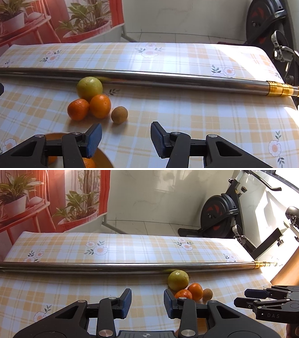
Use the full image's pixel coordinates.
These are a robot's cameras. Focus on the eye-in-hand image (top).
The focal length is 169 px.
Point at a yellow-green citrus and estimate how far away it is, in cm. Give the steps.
Pixel: (89, 87)
Edges: (78, 95), (100, 80)
Span in pixels = √((100 - 78)² + (95 - 80)²) = 27 px
True span ≈ 4.6 cm
Depth = focal length · true span / span in pixels = 169 · 4.6 / 27 = 28.8 cm
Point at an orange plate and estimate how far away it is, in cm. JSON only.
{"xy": [104, 159], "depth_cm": 19.8}
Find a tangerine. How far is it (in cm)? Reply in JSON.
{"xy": [89, 165], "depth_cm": 18.7}
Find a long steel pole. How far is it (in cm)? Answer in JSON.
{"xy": [156, 78], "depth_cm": 28.8}
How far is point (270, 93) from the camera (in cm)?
23.0
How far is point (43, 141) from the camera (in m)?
0.079
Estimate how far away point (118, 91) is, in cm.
31.1
